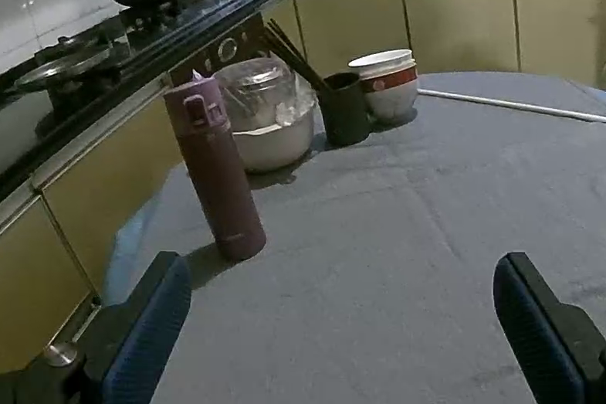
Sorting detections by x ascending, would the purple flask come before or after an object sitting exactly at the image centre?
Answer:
before
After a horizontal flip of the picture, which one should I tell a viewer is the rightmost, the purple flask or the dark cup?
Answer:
the purple flask
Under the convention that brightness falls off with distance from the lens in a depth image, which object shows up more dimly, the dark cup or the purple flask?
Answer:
the dark cup
